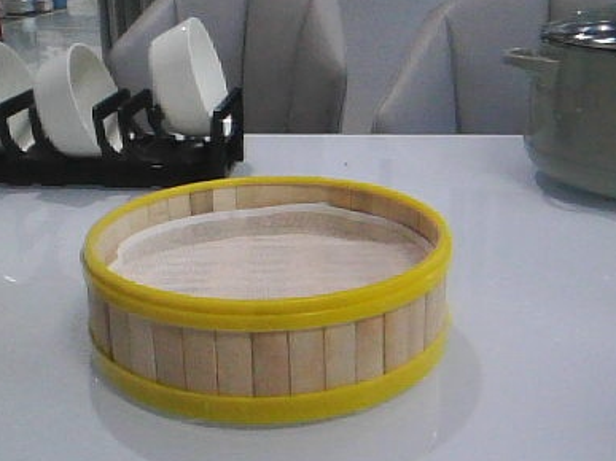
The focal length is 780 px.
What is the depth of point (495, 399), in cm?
42.9
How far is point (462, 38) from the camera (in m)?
1.09
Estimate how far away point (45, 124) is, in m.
0.74
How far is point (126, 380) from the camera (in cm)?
41.8
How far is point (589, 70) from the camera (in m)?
0.67
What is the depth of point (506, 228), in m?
0.67
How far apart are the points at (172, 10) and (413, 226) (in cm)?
122.5
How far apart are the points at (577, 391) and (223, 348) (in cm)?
19.9
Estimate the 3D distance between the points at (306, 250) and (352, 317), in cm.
16.3
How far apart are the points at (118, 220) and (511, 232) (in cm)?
32.8
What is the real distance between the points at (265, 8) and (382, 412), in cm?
130.7
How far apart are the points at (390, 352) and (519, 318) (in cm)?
14.0
